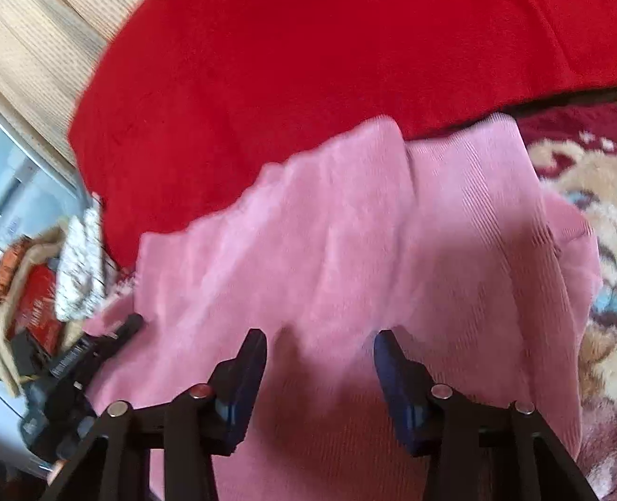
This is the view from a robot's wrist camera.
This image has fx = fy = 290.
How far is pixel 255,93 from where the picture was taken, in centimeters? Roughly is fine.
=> roughly 32 cm
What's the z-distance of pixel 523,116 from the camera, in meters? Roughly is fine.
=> roughly 0.18 m
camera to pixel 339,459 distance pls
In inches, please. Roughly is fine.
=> roughly 4 in
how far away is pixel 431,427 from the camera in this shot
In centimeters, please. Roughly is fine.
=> roughly 6 cm
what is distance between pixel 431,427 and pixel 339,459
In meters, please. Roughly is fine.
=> roughly 0.06 m
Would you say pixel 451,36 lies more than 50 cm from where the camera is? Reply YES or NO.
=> NO
